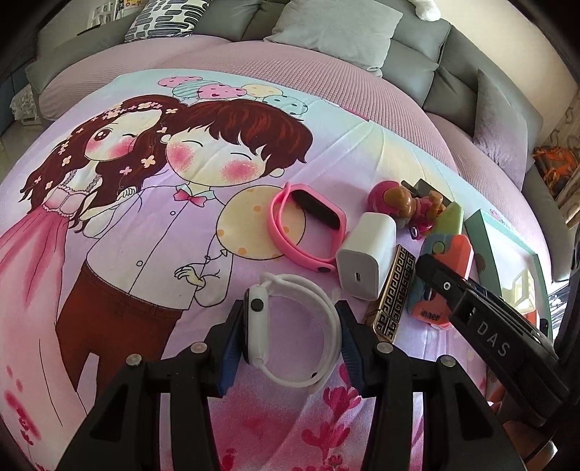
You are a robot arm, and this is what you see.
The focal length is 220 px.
What distance is pixel (343, 393) from the camera at (cm)? Round it.
11 cm.
Work out how far pixel (426, 173) is from the camera's viewpoint. Give it in cm. Round it.
25 cm.
What's the camera depth reading for pixel (402, 175) (cm)? Round it.
23 cm.
I want to know how far pixel (194, 407) is from the camera. Give it in cm. Round it.
5 cm.
So how much further back is pixel (290, 134) than pixel (146, 396), then (cm)? Round it.
15 cm.
Next, the distance between pixel (402, 175) and pixel (426, 173). Give it in cm. Round it.
6 cm.
Tell me how far into the scene pixel (438, 239) sits, measured from the camera. Give it in cm. Round it.
14 cm.
Please determine how far apart pixel (194, 407) and pixel (343, 393) are. Give it in cm. Round it.
9 cm.
